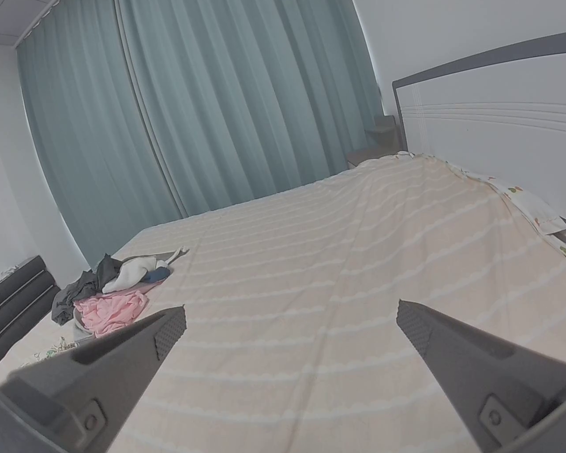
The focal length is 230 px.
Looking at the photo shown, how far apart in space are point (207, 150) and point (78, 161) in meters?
1.370

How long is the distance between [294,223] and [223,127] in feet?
3.350

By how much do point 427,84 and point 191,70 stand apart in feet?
4.982

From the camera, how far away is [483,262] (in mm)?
350

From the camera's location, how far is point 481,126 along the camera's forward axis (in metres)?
0.554

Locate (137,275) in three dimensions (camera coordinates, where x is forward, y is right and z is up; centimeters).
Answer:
(74.4, -52.1, -19.0)

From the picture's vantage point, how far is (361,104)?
1466 mm

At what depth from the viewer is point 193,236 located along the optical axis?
1176 mm

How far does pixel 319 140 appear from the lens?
1545 mm

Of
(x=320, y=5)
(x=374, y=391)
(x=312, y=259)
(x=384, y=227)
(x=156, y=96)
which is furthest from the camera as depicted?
(x=156, y=96)

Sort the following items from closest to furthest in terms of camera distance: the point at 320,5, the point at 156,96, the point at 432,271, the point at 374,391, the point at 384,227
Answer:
the point at 374,391, the point at 432,271, the point at 384,227, the point at 320,5, the point at 156,96

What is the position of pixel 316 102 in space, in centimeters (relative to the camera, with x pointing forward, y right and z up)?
(145.2, 23.9, 87.0)

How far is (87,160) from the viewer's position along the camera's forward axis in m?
1.642

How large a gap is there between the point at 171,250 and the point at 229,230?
0.317 metres

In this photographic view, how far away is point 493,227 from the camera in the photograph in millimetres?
378

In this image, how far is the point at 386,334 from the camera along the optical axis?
374mm

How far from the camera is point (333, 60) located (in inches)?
51.75

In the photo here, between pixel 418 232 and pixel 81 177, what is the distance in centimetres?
259.7

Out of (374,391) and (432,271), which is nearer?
(374,391)

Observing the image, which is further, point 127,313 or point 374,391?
point 127,313

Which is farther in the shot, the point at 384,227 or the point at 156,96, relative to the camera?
the point at 156,96

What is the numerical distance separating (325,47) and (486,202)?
1471 millimetres

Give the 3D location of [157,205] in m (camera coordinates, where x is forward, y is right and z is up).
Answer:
(1.799, -1.069, 0.155)
